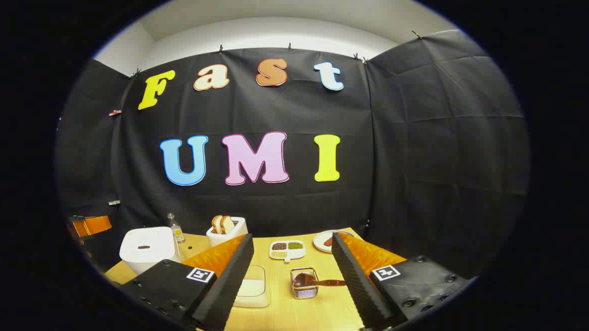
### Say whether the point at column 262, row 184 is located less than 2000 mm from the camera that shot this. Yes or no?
Yes

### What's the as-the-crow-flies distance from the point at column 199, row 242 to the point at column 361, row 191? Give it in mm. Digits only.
1042

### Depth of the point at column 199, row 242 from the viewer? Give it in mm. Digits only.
650

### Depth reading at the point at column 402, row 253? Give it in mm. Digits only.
689

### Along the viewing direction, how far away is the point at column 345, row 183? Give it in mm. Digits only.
964

